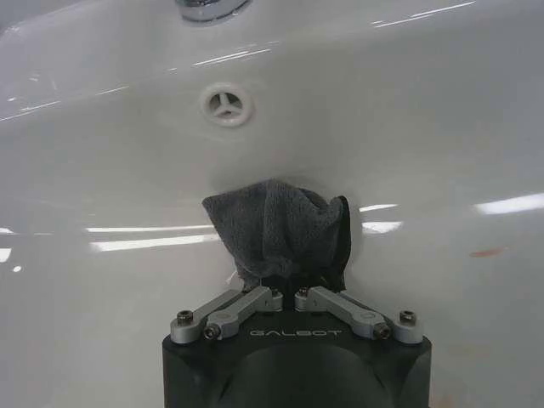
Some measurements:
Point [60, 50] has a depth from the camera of 20.6 cm.
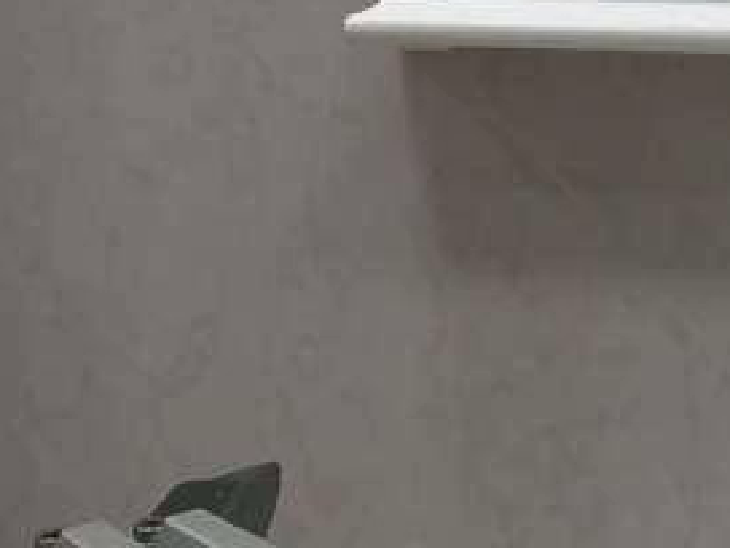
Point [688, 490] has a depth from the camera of 59.7 cm.
